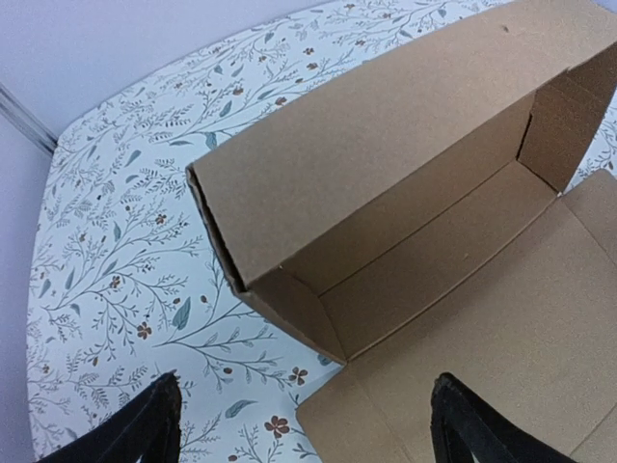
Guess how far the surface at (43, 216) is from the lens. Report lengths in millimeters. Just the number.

424

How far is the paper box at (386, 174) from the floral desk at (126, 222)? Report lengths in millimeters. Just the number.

362

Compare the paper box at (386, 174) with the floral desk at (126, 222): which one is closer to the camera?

paper box

